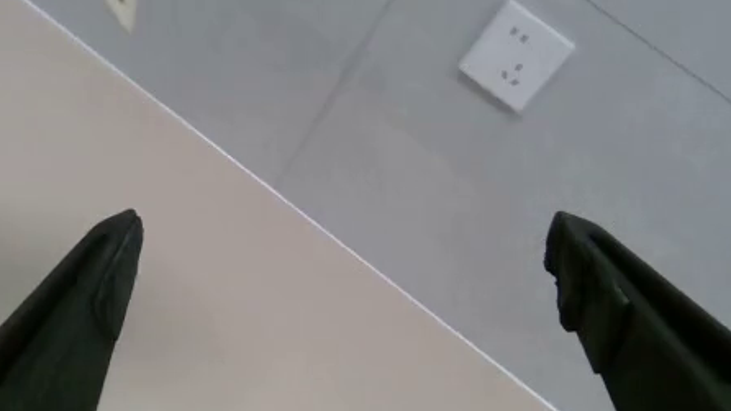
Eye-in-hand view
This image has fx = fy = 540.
**How far from the camera would you say point (461, 351) is?**
24.6in.

**Say the depth of point (535, 123).**
24.9in.

**distance from camera to point (379, 63)?**
25.9in.

